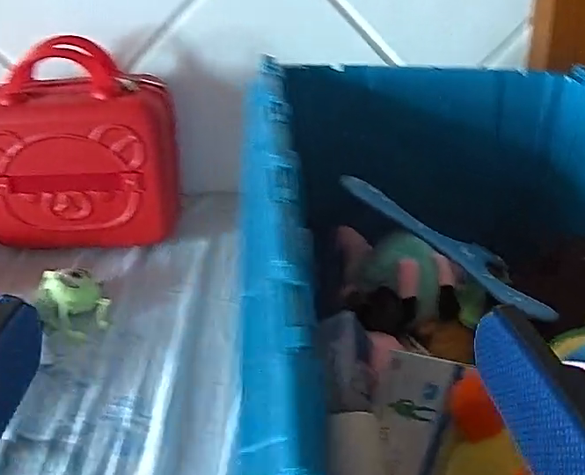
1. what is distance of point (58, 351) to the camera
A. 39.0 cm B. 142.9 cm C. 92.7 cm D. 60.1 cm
D
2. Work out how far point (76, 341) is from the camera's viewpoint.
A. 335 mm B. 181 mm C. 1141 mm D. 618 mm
D
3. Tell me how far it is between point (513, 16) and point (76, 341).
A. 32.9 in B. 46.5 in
A
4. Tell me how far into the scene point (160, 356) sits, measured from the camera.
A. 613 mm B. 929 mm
A
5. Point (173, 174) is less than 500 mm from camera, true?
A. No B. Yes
A
